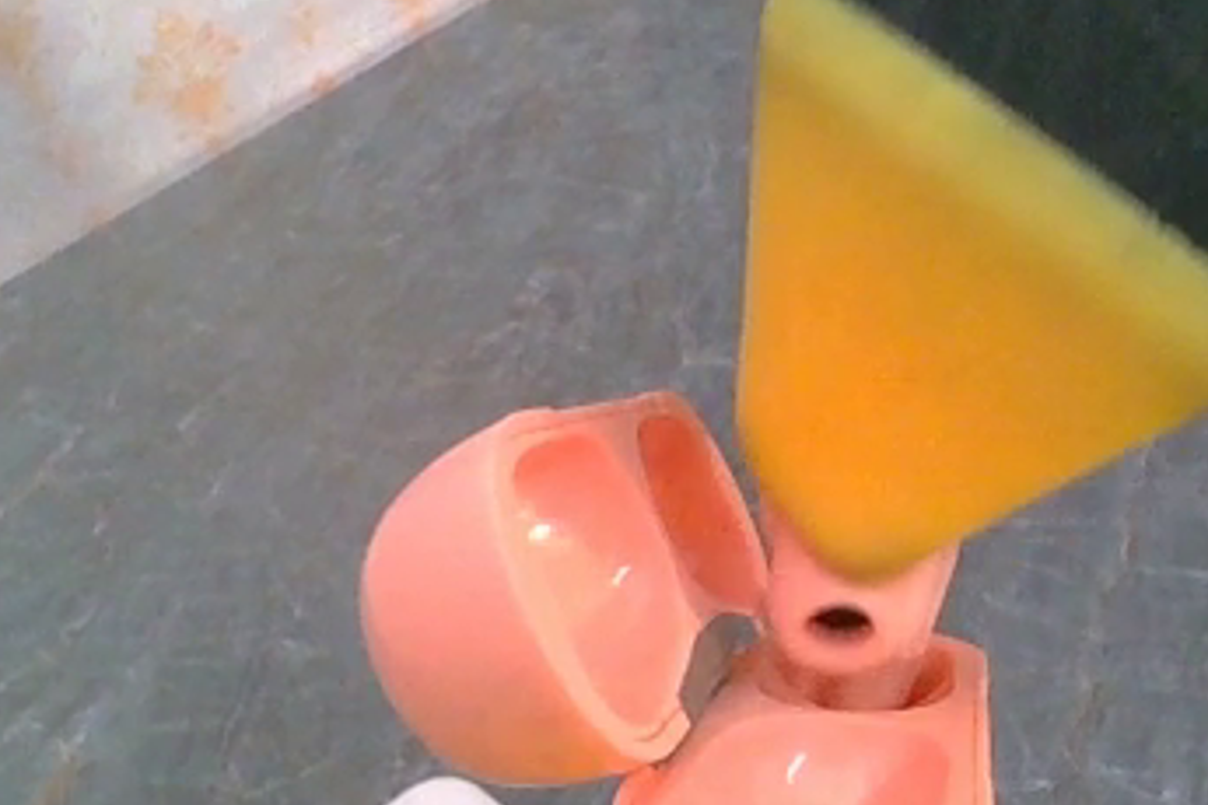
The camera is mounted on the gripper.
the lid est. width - 2 cm.
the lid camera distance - 8 cm.
